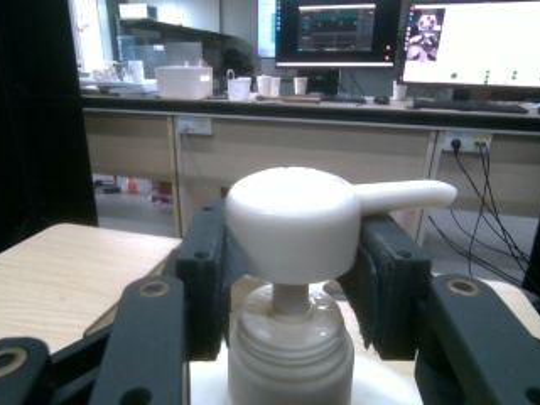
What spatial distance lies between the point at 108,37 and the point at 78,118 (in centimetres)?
346.5

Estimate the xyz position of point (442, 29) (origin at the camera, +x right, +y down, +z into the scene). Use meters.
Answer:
(0.772, -0.774, 1.665)

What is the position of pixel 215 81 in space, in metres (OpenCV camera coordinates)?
(-0.299, -0.655, 1.980)

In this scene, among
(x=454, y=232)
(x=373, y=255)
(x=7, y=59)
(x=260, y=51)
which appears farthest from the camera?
(x=260, y=51)

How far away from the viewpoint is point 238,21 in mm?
4528

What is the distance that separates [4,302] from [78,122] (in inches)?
38.97

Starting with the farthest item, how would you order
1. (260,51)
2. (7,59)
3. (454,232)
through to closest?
(260,51) → (454,232) → (7,59)

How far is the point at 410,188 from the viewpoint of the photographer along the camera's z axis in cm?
9.6

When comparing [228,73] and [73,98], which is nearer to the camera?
[73,98]

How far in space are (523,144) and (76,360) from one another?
1.79 meters

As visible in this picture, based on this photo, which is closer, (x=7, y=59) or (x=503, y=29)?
(x=7, y=59)

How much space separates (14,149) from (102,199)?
124.9 cm

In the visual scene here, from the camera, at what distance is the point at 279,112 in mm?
1243

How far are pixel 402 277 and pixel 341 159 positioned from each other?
5.343 ft

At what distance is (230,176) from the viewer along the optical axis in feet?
6.00

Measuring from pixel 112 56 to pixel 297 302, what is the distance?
4855 millimetres

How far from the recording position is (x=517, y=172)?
153.4 cm

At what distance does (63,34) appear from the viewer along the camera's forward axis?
1213 mm

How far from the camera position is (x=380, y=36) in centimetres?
180.7

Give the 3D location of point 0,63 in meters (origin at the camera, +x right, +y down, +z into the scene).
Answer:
(-0.948, -0.490, 1.241)

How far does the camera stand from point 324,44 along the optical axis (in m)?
1.88

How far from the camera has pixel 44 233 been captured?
66.3 centimetres

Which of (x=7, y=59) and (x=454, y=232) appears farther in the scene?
(x=454, y=232)
